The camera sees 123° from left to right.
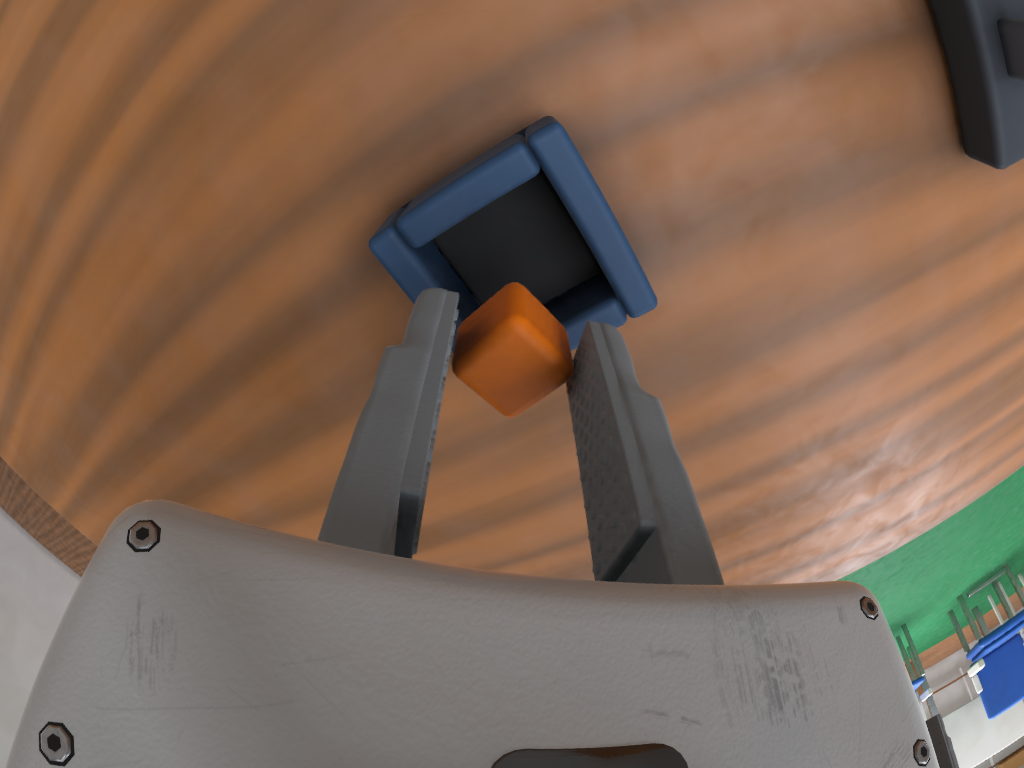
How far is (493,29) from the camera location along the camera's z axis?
126 millimetres

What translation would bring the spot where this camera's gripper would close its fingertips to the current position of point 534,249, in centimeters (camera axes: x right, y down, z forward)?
(0.7, -2.7, 1.9)

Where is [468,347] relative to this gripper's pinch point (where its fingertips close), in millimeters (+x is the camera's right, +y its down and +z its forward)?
(-12, 11, -20)

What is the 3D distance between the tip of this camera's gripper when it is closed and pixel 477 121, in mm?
71

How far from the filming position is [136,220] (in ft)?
0.520

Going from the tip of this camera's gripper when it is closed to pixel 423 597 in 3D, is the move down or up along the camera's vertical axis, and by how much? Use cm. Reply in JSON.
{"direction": "down", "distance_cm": 4.1}

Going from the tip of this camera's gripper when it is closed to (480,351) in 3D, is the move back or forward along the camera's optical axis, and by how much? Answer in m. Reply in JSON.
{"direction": "back", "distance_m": 0.023}

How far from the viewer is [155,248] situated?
6.59 inches

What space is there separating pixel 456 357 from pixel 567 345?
3.2 cm

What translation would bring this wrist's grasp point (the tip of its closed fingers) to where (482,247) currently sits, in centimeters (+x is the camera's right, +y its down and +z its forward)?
(-1.1, -2.8, 1.8)

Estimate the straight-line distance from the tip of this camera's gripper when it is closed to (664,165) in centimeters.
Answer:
8.1

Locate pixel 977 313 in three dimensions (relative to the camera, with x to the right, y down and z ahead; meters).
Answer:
(0.273, -0.041, 0.181)

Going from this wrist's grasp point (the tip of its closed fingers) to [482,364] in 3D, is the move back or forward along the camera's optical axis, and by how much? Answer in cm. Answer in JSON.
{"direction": "back", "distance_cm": 2.1}

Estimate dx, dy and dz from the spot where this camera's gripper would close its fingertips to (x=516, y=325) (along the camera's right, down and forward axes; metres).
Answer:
(0.000, 0.006, -0.027)

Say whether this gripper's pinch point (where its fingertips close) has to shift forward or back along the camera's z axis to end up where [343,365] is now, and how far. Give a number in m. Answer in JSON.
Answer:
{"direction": "forward", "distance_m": 0.062}

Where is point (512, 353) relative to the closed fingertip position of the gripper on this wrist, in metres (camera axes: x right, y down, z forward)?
(-0.001, 0.012, -0.023)

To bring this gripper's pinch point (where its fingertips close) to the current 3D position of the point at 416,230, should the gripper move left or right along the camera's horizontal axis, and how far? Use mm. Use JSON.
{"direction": "left", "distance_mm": 30}

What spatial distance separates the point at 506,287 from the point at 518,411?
0.116ft

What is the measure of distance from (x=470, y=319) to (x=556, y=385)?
32mm

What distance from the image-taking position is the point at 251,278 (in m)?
0.179
